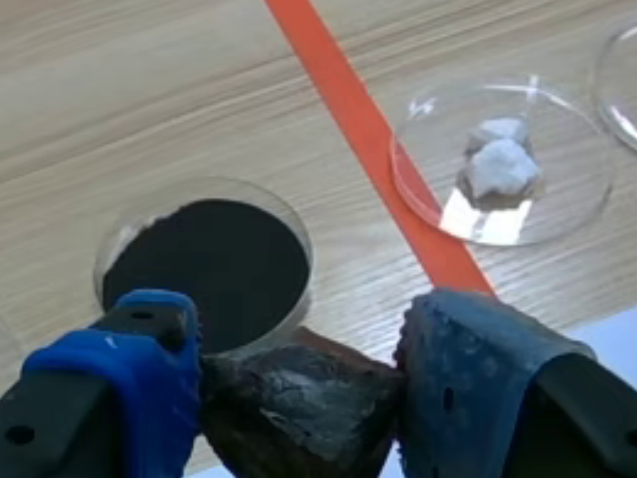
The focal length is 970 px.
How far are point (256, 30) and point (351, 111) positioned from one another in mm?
72

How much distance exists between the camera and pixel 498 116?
439 millimetres

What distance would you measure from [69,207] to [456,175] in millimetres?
166

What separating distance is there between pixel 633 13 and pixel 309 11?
0.493 ft

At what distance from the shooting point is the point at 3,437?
0.319 ft

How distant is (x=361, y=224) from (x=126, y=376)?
0.297 m

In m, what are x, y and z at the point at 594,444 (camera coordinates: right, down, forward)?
(0.028, 0.021, 0.101)

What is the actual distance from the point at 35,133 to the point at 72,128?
1.7 centimetres

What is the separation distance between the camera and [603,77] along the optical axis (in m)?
0.452

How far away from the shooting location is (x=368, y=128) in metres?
0.437

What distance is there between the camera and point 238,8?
0.490 meters

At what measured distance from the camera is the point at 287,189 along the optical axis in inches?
16.43

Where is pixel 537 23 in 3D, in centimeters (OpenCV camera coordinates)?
(10.1, -9.9, 47.5)

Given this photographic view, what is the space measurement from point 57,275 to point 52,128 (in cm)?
8.5

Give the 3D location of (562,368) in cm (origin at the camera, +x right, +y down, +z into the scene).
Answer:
(2.8, 1.5, 11.4)

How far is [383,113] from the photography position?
0.443 m

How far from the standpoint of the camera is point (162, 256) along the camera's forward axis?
1.290ft

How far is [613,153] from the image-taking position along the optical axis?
424 millimetres
